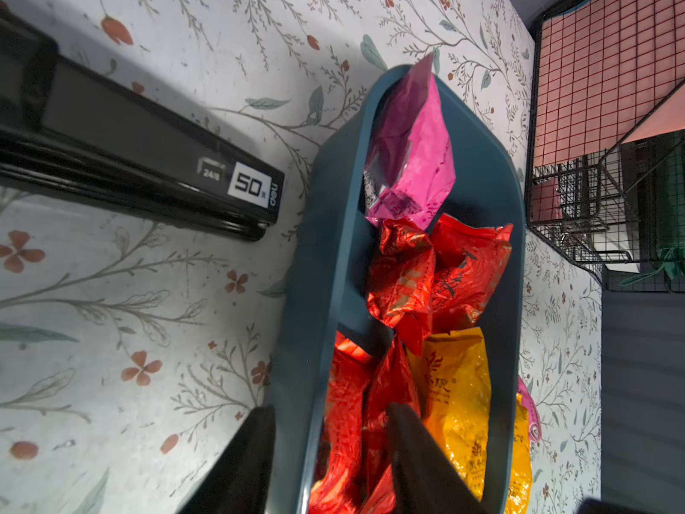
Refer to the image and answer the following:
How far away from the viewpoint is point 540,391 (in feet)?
1.27

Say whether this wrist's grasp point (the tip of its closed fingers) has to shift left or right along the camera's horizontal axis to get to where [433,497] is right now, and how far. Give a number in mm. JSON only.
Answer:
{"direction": "right", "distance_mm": 24}

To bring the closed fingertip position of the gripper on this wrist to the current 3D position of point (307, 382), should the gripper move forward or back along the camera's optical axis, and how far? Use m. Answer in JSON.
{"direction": "forward", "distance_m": 0.019}

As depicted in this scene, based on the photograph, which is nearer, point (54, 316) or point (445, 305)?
point (54, 316)

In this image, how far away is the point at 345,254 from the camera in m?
0.11

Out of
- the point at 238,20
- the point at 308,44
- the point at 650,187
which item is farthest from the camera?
the point at 650,187

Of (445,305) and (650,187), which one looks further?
(650,187)

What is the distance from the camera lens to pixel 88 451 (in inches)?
4.38

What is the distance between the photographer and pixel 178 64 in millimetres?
136

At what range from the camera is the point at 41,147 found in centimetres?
7.7

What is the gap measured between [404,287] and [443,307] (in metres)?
0.05

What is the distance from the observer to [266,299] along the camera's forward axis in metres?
0.16

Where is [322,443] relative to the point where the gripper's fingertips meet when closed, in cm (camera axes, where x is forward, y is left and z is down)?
(3.7, 0.4, 3.0)

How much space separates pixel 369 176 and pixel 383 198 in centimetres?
1.2

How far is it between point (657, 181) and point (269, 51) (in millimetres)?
563

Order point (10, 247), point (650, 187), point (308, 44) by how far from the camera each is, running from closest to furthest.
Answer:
point (10, 247)
point (308, 44)
point (650, 187)

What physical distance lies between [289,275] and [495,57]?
35.8 cm

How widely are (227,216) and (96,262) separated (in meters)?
0.06

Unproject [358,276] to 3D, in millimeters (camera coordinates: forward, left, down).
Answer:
(198, -11, 12)

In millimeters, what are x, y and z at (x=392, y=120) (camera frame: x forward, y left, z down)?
(133, -23, -58)

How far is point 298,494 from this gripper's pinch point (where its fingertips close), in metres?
0.03

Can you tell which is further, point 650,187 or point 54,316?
point 650,187

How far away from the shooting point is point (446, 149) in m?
0.14

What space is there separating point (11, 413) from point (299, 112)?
0.18m

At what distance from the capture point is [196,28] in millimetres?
142

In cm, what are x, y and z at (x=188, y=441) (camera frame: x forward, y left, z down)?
(13.4, 7.4, 8.3)

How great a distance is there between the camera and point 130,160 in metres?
0.09
